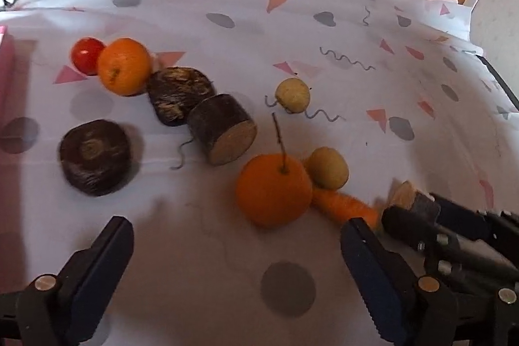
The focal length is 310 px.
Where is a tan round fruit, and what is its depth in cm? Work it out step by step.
Position in the image: (327, 169)
Edge pixels: (315, 149), (339, 188)
Apparent size = sqrt((339 - 315)**2 + (188 - 149)**2) = 46 px
Real size ~ 2.9 cm
Depth = focal length * real size / apparent size = 310 * 2.9 / 46 = 19.5 cm
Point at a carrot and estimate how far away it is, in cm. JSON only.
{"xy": [340, 206], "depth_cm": 17.3}
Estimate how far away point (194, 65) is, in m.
0.25
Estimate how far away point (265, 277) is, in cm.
14.6
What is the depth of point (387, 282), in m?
0.07
